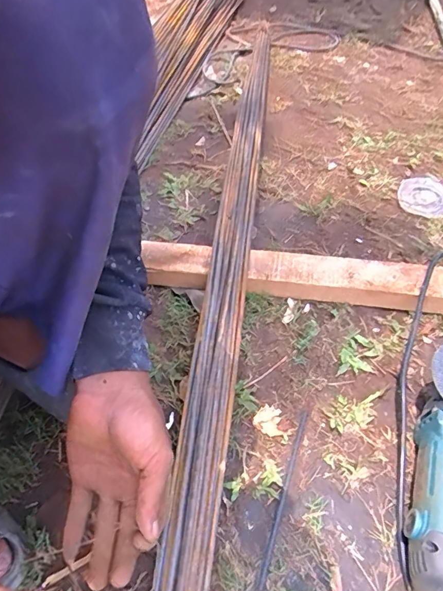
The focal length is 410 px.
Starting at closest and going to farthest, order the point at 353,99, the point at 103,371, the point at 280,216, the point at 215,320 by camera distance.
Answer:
1. the point at 103,371
2. the point at 215,320
3. the point at 280,216
4. the point at 353,99

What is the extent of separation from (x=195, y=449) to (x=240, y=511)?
0.087 m

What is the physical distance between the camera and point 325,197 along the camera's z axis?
0.699 meters

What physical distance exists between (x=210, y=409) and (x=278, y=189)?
44.1 centimetres

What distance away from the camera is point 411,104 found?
0.876 m

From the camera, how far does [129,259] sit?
1.201ft

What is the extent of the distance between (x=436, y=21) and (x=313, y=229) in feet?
2.942

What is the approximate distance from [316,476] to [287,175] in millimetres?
522

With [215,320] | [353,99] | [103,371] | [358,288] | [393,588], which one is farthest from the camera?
[353,99]

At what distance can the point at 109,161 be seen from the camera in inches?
6.86

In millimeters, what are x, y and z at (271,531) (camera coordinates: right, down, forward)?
(50, 235, 393)

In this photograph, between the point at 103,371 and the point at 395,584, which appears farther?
the point at 395,584

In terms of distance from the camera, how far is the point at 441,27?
3.628ft

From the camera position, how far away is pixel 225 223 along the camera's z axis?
60.7cm

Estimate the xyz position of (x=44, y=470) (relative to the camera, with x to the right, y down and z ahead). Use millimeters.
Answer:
(-198, 196, 442)

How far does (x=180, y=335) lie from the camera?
0.540m

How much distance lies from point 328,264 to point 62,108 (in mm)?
473

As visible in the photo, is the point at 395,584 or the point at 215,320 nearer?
the point at 395,584

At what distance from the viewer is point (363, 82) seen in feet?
3.146

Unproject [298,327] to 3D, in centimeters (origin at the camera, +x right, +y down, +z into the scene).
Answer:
(10.1, 4.3, 54.1)

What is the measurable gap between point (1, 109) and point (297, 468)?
413mm

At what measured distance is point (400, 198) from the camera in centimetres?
70.4
